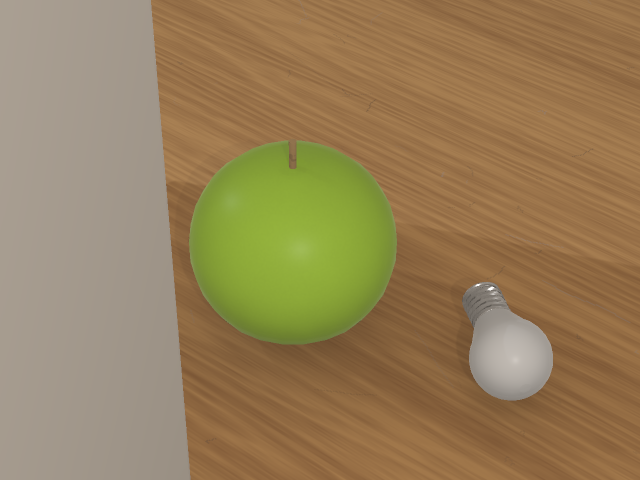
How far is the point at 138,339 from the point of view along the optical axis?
30.8 cm

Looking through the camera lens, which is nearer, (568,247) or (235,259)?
(235,259)

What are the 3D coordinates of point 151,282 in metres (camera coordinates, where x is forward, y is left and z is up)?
(0.309, 0.039, -0.010)

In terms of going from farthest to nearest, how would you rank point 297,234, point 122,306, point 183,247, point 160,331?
point 183,247 > point 297,234 > point 160,331 > point 122,306

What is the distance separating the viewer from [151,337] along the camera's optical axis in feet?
1.040

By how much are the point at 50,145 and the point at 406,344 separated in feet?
0.784

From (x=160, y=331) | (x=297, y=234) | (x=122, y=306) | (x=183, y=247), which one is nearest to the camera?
(x=122, y=306)

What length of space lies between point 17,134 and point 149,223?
7.7 cm

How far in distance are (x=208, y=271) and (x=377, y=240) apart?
55mm

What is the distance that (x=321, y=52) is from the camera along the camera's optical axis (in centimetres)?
59.8

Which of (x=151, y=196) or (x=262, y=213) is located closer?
(x=151, y=196)

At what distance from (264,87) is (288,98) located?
0.043ft

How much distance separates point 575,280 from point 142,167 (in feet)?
0.778

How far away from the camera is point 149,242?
0.994ft

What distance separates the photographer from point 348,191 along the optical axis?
0.428 meters

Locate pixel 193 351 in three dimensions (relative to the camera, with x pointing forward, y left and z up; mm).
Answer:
(457, 43, -38)

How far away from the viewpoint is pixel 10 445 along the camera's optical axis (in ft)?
0.813

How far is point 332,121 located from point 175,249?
10.0 cm

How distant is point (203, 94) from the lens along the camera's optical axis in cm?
57.2

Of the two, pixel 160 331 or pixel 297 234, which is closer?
pixel 160 331

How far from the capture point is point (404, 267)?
0.490 m

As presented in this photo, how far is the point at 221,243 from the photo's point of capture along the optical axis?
1.394 feet

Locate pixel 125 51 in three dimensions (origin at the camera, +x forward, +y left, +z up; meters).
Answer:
(0.267, 0.038, 0.037)
